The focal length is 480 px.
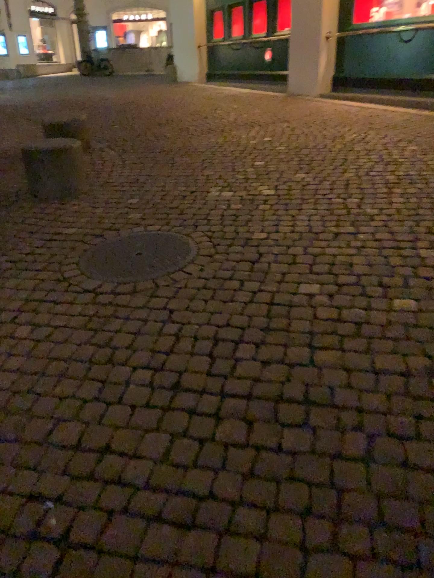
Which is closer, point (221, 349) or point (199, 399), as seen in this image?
point (199, 399)

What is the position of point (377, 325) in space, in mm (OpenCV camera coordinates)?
(699, 184, 2068)

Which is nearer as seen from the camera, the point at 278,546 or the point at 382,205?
the point at 278,546

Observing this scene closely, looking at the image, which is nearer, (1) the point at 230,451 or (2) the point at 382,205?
(1) the point at 230,451

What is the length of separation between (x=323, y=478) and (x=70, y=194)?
3.30 m

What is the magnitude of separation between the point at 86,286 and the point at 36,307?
279 mm

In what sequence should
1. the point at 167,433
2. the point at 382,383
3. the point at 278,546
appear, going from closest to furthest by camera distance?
the point at 278,546
the point at 167,433
the point at 382,383

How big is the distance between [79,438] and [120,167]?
3501 millimetres

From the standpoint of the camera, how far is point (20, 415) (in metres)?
1.79

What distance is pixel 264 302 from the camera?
7.61 feet

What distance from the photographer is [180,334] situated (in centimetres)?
216

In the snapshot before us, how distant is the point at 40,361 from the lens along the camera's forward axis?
2076 mm

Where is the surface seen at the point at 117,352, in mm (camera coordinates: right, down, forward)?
(-429, 303, 2080)

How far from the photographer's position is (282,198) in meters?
3.57

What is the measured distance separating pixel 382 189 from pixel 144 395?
2.59 metres

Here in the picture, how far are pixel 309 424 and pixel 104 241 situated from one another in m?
1.98

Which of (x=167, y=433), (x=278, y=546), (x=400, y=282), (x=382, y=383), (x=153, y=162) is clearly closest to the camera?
(x=278, y=546)

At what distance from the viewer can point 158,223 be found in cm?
334

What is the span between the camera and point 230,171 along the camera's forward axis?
4.27 m

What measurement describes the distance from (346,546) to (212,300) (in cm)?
134

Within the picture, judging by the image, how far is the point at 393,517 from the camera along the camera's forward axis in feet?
4.24

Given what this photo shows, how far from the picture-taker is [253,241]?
2.95 m

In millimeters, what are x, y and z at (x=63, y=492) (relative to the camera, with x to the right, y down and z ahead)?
(-467, 641, 1458)
